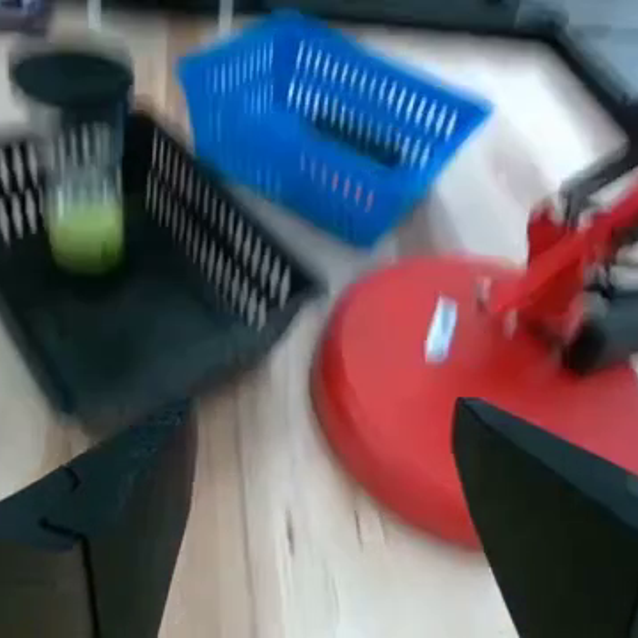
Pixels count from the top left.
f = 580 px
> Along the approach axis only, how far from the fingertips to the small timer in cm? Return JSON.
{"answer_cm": 15.0}
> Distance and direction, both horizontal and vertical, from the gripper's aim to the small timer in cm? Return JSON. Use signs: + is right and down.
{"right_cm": -8.9, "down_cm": -3.5}
